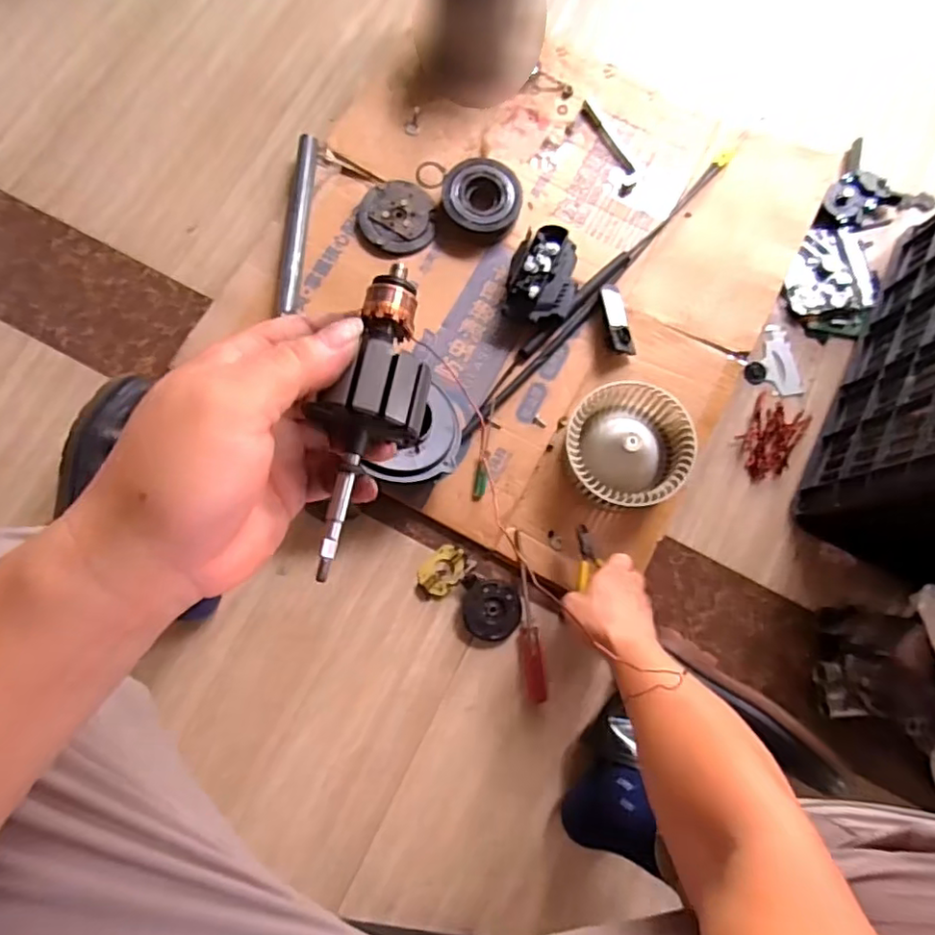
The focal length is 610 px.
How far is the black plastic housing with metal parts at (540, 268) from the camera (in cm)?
78.7
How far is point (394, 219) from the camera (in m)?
0.807
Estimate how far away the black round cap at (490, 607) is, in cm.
72.9
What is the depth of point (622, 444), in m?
0.699
